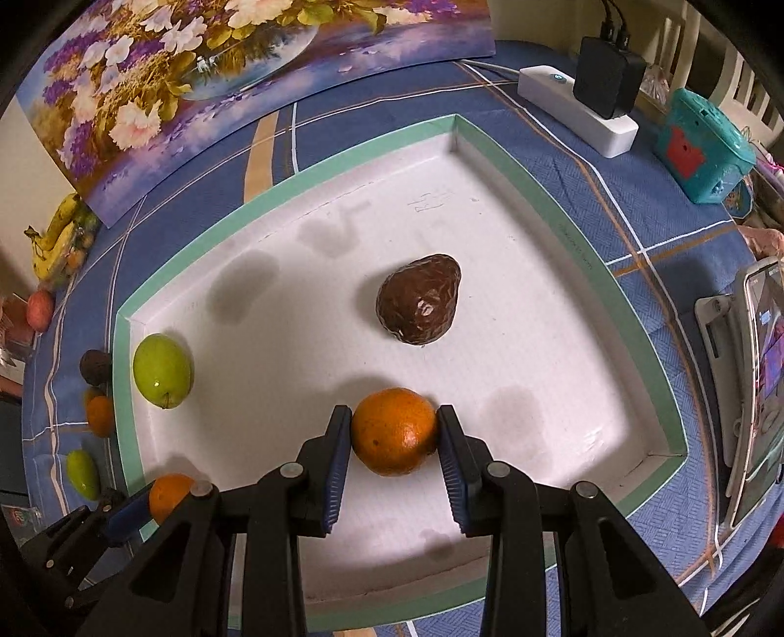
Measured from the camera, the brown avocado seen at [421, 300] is 11 centimetres away.
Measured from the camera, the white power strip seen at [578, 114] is 15 centimetres away.
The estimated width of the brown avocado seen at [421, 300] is 3 centimetres.
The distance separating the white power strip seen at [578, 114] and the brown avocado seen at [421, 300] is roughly 21 centimetres.
